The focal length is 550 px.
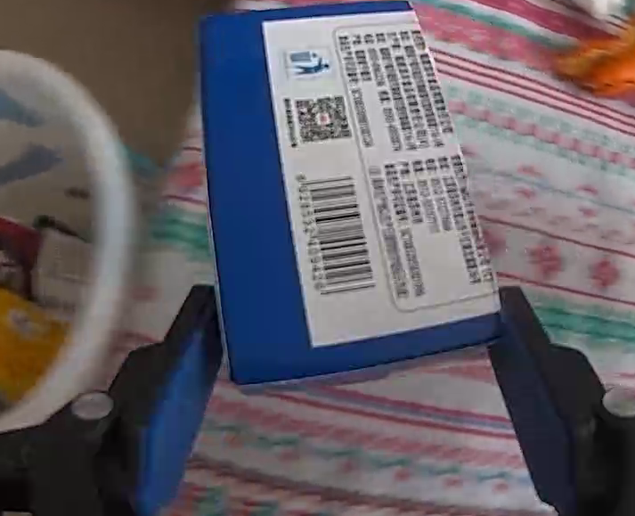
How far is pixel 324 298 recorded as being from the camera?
106mm

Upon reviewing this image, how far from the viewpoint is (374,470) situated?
0.582ft

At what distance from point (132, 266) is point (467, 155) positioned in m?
0.137

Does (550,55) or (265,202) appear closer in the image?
(265,202)

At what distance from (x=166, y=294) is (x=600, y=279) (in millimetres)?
169

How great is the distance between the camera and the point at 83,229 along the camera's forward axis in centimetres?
34.8

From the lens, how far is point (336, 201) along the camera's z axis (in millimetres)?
111

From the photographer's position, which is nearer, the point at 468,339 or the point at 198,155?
the point at 468,339

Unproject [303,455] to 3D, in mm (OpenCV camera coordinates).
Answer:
(-5, 67, 177)

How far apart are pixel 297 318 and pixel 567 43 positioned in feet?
0.696

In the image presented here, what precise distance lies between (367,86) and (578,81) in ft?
0.530

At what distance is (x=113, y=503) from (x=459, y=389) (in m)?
0.141

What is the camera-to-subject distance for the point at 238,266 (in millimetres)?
107

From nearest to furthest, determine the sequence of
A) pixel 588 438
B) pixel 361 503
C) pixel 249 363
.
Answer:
1. pixel 588 438
2. pixel 249 363
3. pixel 361 503

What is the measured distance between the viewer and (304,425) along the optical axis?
0.589 feet

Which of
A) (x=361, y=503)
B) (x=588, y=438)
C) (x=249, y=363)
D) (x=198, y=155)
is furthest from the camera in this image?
(x=198, y=155)

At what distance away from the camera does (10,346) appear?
273 millimetres

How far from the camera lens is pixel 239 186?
0.110m

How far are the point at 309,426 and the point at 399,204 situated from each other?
98mm

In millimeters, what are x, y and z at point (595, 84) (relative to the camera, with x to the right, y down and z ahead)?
(128, -77, 220)

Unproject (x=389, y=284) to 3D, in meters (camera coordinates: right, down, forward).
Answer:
(0.014, 0.005, 0.107)

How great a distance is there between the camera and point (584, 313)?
0.655 feet

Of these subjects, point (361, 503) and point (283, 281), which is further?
point (361, 503)
